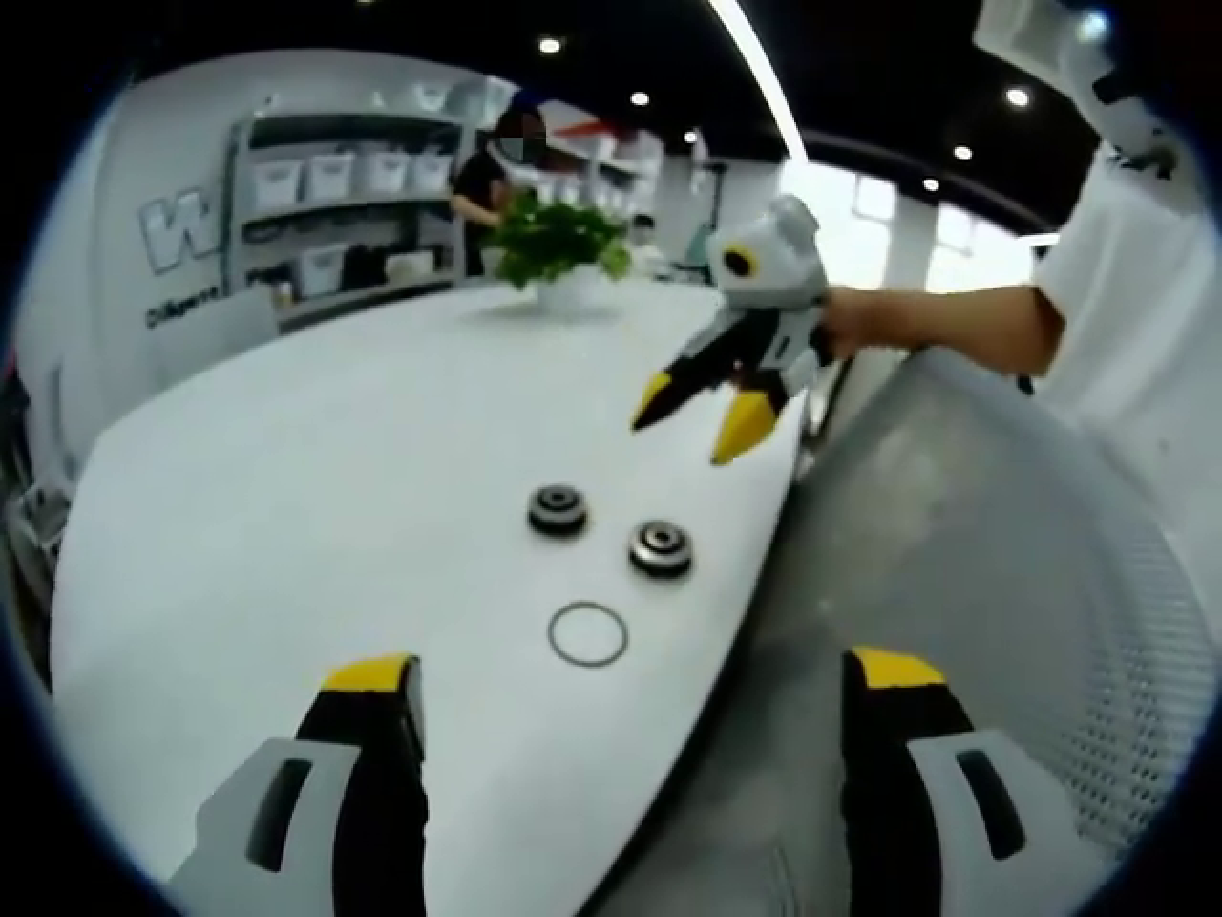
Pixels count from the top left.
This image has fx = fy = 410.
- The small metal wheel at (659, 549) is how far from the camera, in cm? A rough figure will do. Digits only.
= 25
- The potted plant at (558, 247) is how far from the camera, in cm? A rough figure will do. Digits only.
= 79
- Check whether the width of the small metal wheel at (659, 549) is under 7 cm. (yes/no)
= yes
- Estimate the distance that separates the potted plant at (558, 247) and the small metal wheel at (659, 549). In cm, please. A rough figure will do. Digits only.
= 78
